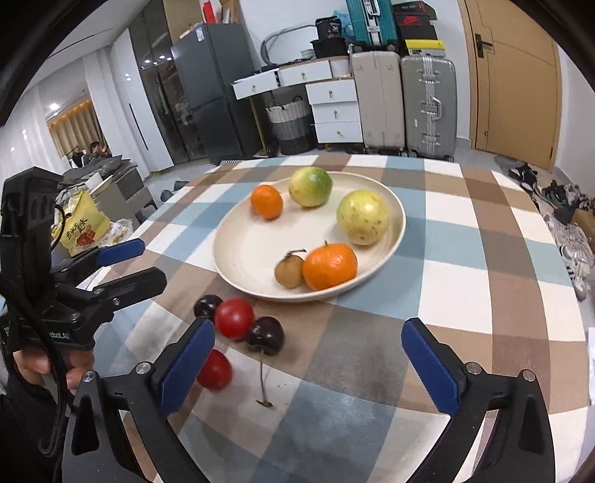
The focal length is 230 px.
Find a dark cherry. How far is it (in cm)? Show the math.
Position in the image: (267, 334)
Edge pixels: (249, 329), (284, 341)
Span in the image = √((284 − 249)² + (341 − 329)²) = 37 px
Actual span ≈ 2.5 cm
Distance = focal length × actual span / span in the image = 230 × 2.5 / 37 = 15.5 cm
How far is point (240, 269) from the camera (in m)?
0.217
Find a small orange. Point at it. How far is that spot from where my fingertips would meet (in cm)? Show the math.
Where the fingertips would meet: at (310, 320), depth ≈ 12.9 cm
Small orange: at (331, 265), depth ≈ 15.7 cm
Ahead = object depth − fingertip depth = 15.7 − 12.9 = 2.8 cm
Right of the fingertips ≈ 1.4 cm
Down from the fingertips ≈ -3.1 cm
Distance = √(ahead² + right² + down²) = √(2.8² + 1.4² + (-3.1)²) = 4.4 cm
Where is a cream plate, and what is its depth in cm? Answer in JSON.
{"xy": [248, 245], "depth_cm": 24.7}
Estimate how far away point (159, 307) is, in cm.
20.9
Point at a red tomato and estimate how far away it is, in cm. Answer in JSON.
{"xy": [215, 373], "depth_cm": 12.6}
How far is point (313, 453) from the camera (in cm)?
9.9
